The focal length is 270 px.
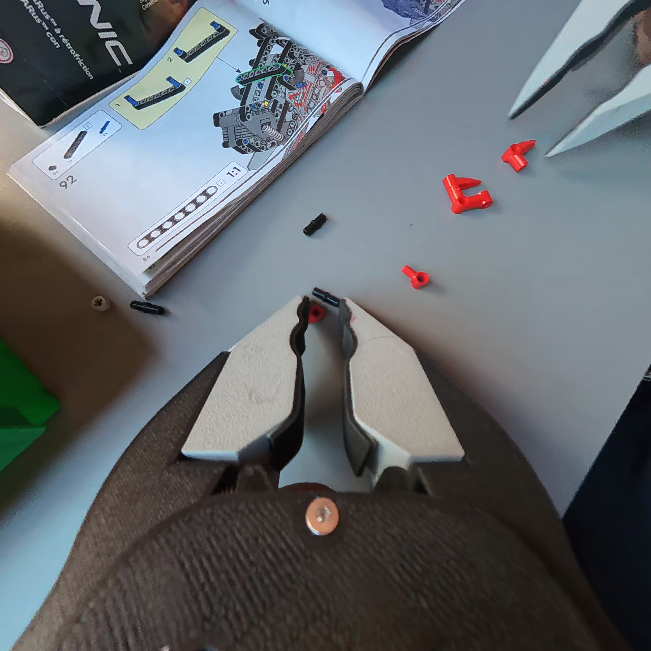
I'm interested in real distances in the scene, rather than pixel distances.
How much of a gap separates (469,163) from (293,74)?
0.126m

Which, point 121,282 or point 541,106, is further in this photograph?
point 541,106

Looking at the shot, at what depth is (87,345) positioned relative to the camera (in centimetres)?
14.6

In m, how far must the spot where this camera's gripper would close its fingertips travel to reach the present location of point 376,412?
0.088

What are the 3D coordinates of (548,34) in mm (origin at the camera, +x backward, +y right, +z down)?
(-207, 169, -220)

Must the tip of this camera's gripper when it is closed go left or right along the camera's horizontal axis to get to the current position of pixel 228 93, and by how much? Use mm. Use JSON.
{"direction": "left", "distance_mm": 62}

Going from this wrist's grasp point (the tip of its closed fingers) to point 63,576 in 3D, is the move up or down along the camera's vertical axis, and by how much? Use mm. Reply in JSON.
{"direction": "down", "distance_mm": 58}

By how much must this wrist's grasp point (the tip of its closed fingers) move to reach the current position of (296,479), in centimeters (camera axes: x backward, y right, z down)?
(1.8, -1.4, 9.1)

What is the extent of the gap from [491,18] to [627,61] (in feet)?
0.340

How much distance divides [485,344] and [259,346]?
12.5cm

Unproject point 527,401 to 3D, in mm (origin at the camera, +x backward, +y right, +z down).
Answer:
(-145, 107, 41)

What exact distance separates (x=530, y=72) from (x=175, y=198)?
26.3 cm

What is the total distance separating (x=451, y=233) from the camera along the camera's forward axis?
0.548ft

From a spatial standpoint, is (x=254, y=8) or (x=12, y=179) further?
(x=254, y=8)

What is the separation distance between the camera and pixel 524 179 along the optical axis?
0.176m

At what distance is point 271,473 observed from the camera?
0.073 m

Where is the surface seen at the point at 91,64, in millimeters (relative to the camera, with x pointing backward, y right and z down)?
(-171, -147, -164)

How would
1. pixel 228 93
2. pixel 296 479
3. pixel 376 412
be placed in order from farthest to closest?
pixel 228 93
pixel 296 479
pixel 376 412

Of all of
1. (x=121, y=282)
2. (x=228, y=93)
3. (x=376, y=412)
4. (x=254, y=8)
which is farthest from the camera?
(x=254, y=8)

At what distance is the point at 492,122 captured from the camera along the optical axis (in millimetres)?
186

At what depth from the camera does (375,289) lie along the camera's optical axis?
158 mm

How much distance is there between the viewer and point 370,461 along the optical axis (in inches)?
2.83

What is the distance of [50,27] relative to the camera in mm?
150

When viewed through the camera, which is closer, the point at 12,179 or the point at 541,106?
the point at 12,179

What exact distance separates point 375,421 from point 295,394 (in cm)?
2.4

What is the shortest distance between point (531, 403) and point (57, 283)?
0.268 metres

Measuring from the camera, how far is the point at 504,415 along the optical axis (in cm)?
14.3
